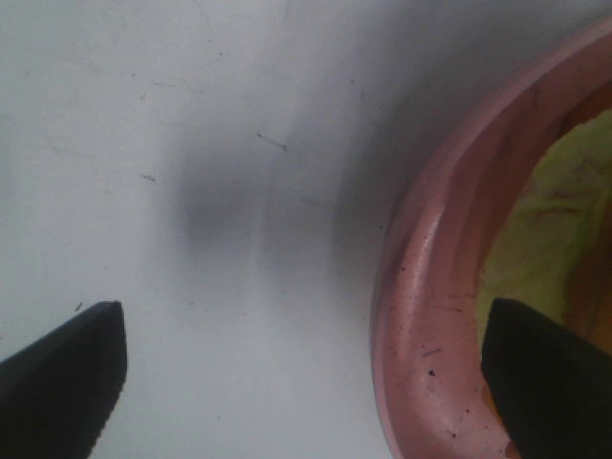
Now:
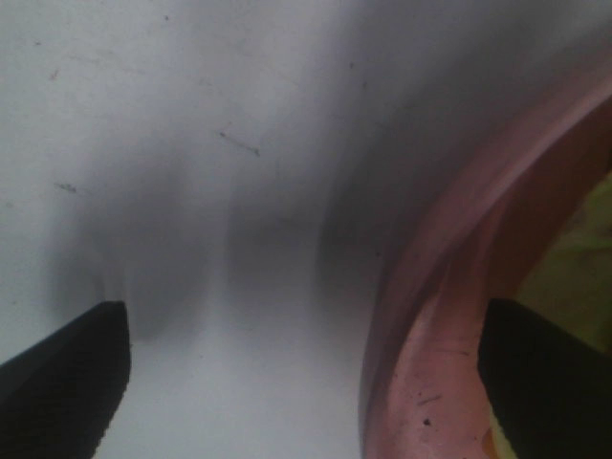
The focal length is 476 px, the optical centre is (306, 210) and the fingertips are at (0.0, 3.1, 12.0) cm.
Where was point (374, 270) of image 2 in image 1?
[378, 237]
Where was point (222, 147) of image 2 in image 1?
[259, 145]
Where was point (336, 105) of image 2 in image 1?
[342, 110]
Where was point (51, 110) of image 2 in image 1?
[139, 121]
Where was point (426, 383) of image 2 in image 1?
[427, 337]
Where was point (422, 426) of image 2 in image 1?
[428, 377]
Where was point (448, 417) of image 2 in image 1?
[450, 369]
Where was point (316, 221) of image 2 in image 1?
[331, 201]
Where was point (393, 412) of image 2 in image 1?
[401, 361]
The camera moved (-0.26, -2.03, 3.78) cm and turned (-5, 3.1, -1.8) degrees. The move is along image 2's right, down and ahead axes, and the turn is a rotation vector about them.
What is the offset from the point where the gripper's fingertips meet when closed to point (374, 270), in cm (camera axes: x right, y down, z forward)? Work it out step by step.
Match in image 1: (378, 237)
Lens distortion: small
Corrected for the turn = (378, 237) rotated by (5, -3.1, 1.8) degrees = (352, 197)
Parallax in y = 197 − 270 = -73 px
Pixels from centre = 197 − 210 = -13 px
Depth = (focal length × move down − pixels from centre × move ahead) / parallax = (476 × (-2.03) − (-13) × 3.78) / (-73) = (-966.28 − (-49.14)) / (-73) = -917.14 / (-73) = 12.6 cm
Right of the camera = (x − centre x) × depth / focal length = (374 − 306) × 12.6 / 476 = 1.8 cm
Down from the camera = (y − centre y) × depth / focal length = (270 − 210) × 12.6 / 476 = 1.6 cm
Offset = (right, down, depth) − fingertips = (1.8, 1.6, 12.6) − (0.0, 3.1, 12.0) = (1.8, -1.5, 0.6) cm
Between the fingers? maybe
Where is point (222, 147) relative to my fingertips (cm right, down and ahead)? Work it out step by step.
Match in image 1: (259, 145)
Lens distortion: small
Corrected for the turn = (259, 145) rotated by (5, -3.1, 1.8) degrees = (235, 100)
Parallax in y = 100 − 147 = -47 px
Pixels from centre = 100 − 210 = -110 px
Depth = (focal length × move down − pixels from centre × move ahead) / parallax = (476 × (-2.03) − (-110) × 3.78) / (-47) = (-966.28 − (-415.8)) / (-47) = -550.48 / (-47) = 11.7 cm
Right of the camera = (x − centre x) × depth / focal length = (222 − 306) × 11.7 / 476 = -2.1 cm
Down from the camera = (y − centre y) × depth / focal length = (147 − 210) × 11.7 / 476 = -1.5 cm
Offset = (right, down, depth) − fingertips = (-2.1, -1.5, 11.7) − (0.0, 3.1, 12.0) = (-2.1, -4.6, -0.3) cm
Between the fingers? no
